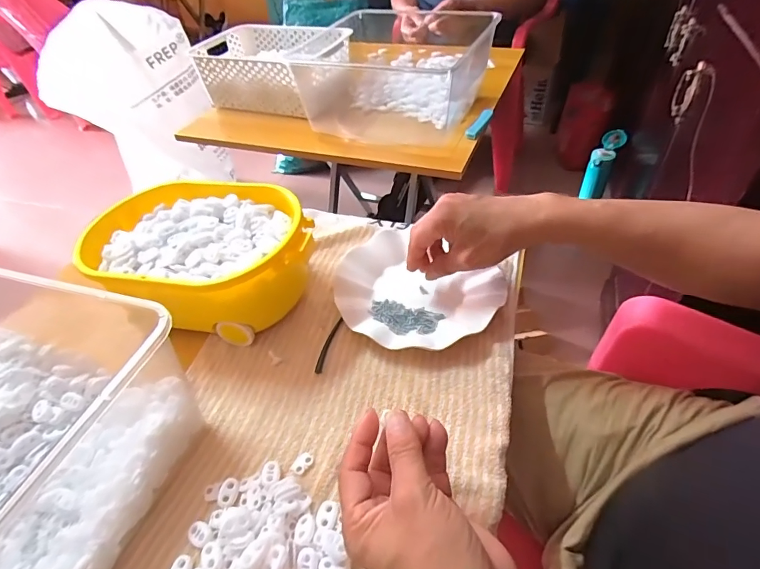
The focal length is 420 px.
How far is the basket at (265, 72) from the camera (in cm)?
89.8
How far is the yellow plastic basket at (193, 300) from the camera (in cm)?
47.3
